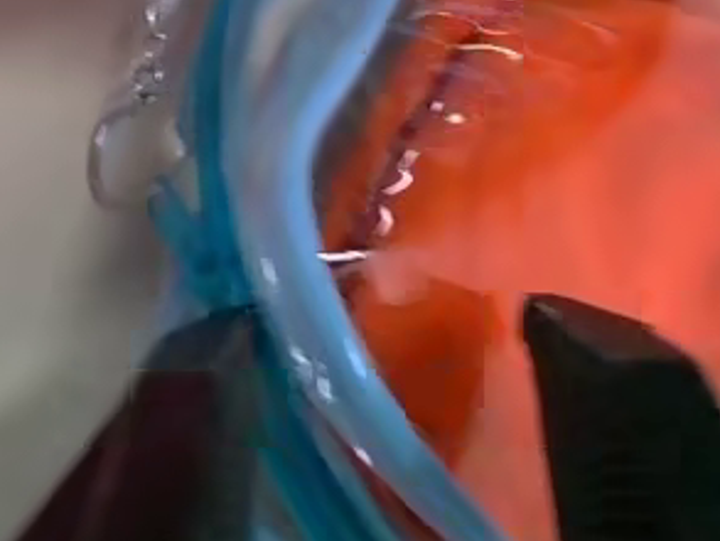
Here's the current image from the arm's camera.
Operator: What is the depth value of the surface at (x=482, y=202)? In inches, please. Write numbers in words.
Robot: five inches
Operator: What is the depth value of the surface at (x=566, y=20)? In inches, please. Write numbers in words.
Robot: six inches
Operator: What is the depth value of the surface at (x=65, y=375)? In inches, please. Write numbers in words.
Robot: five inches
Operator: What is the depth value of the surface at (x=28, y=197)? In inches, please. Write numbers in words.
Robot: five inches
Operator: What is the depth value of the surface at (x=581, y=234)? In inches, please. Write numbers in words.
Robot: five inches
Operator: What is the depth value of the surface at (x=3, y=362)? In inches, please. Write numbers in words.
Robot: five inches
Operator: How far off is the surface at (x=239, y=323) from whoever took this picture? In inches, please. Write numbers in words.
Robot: three inches
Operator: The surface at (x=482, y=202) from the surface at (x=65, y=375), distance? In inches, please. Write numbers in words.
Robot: two inches
